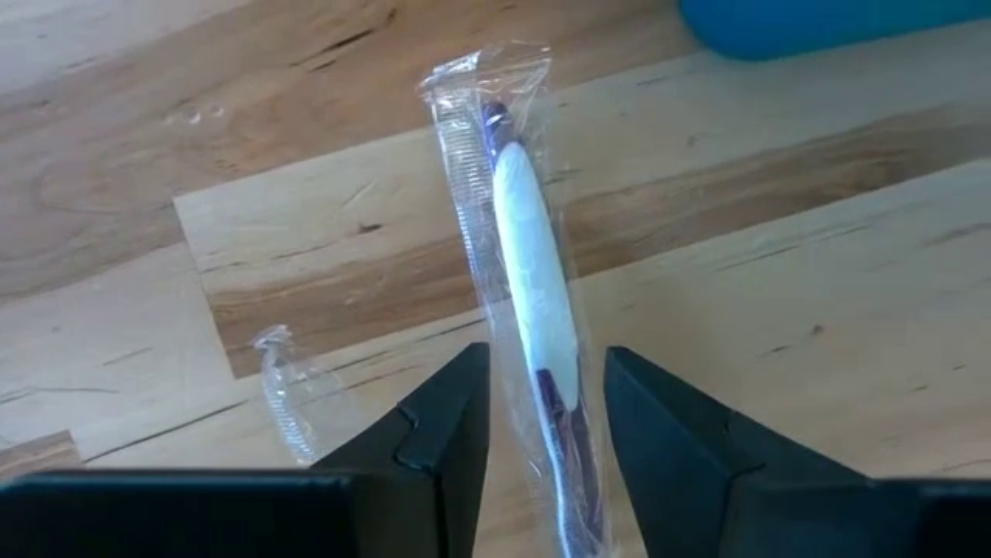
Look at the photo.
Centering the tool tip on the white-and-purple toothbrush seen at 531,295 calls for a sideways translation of 3 mm left.
